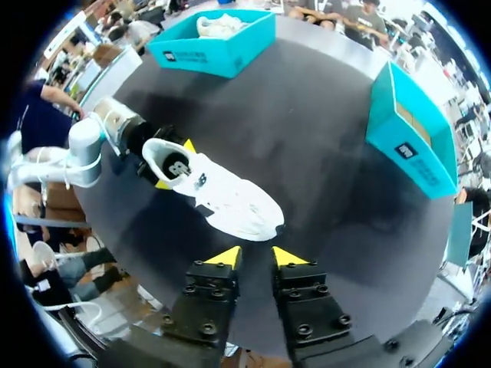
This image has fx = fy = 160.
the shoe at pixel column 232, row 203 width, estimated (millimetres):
83
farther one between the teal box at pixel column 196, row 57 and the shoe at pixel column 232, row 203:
teal box
